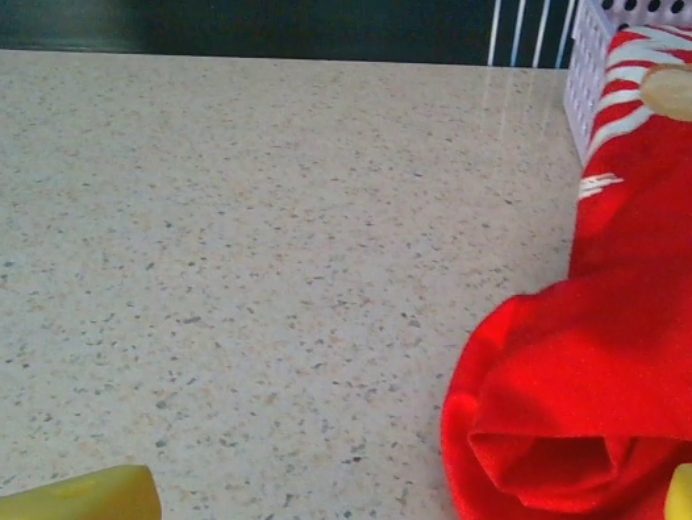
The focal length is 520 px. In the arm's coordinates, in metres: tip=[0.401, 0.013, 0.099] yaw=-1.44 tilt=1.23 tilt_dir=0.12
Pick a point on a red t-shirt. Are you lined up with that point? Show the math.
Red t-shirt: at (638, 375)
Where the gripper would land if it went straight down: below the image
Offset right in the image ~ 0.055 m
Offset up in the image ~ 0.031 m
Image right, in the arm's axes = (cos(yaw), sin(yaw)) = (cos(-1.44), sin(-1.44)) = (0.130, -0.991)
Image up, in the arm's axes = (-sin(yaw), cos(yaw)) = (0.991, 0.130)
Move = offset right * image right + offset up * image up = 0.055 * (0.130, -0.991) + 0.031 * (0.991, 0.130) = (0.038, -0.050) m
Target = tip + move = (0.401, 0.013) + (0.038, -0.050) = (0.439, -0.037) m
Distance to move = sqrt(0.038**2 + (-0.050)**2) = 0.063 m
Lined up (within 0.02 m)? 0.063 >= 0.02, so no
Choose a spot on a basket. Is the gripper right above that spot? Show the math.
Basket: at (638, 3)
Where the gripper would land if it went straight down: below the image
Offset right in the image ~ 0.149 m
Offset up in the image ~ 0.319 m
Image right, in the arm's axes = (cos(yaw), sin(yaw)) = (cos(-1.44), sin(-1.44)) = (0.130, -0.991)
Image up, in the arm's axes = (-sin(yaw), cos(yaw)) = (0.991, 0.130)
Move = offset right * image right + offset up * image up = 0.149 * (0.130, -0.991) + 0.319 * (0.991, 0.130) = (0.335, -0.106) m
Target = tip + move = (0.401, 0.013) + (0.335, -0.106) = (0.736, -0.093) m
Distance to move = sqrt(0.335**2 + (-0.106)**2) = 0.351 m
Lined up (within 0.02 m)? 0.351 >= 0.02, so no
